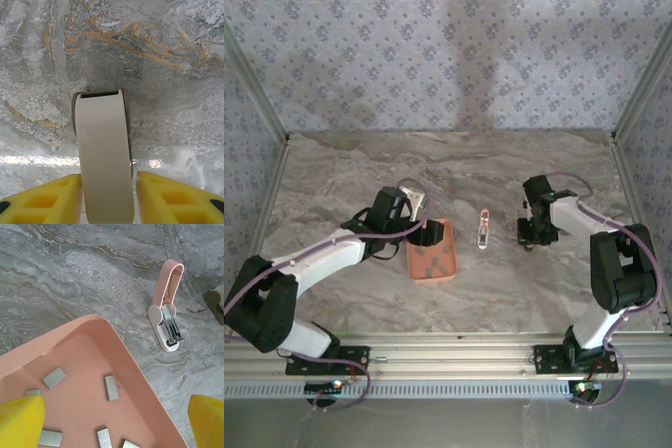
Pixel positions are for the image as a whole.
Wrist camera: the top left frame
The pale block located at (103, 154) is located 2.3cm from the end effector's fingertips.
